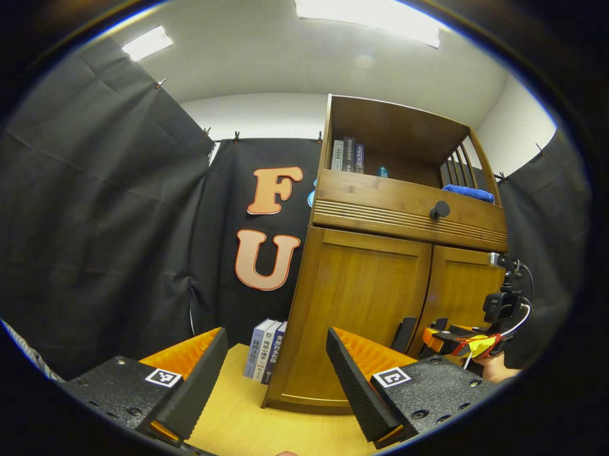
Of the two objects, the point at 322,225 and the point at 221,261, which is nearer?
the point at 322,225

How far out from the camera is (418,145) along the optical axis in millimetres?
769

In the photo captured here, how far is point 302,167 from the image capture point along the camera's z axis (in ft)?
3.553

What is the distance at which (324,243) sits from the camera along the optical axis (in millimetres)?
426

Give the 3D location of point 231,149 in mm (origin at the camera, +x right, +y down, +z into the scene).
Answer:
(-435, -550, 1101)

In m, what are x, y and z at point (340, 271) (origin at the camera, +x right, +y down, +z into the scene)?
(0.078, 0.103, 0.415)

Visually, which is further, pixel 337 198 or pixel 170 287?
pixel 170 287

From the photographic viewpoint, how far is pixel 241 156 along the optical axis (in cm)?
111.4

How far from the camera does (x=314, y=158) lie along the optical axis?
1094mm

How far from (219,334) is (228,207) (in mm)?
998

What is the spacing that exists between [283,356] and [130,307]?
25.32 inches

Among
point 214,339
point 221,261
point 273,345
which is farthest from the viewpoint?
point 221,261

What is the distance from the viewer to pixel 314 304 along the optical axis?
40.5 cm

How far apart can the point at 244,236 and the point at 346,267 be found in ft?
2.324

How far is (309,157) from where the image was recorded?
3.602 feet

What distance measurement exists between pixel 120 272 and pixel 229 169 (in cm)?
84.6

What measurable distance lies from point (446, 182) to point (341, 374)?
1047 millimetres

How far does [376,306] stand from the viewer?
397mm

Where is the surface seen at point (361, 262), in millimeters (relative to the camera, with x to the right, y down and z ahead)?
(124, 83, 417)

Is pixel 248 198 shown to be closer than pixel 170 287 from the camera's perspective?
No

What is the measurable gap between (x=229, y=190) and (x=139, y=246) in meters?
0.601

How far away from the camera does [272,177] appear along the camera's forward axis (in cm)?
107.5

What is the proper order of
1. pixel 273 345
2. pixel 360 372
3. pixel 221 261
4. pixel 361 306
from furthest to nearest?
pixel 221 261, pixel 273 345, pixel 361 306, pixel 360 372
